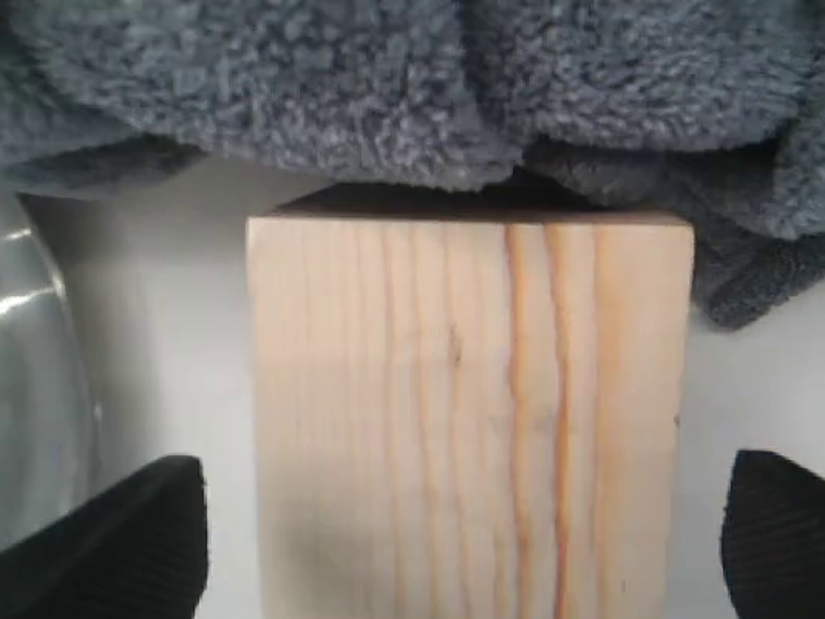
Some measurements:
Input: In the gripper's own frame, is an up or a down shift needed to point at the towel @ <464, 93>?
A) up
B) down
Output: A
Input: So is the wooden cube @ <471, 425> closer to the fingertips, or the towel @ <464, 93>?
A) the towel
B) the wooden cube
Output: B
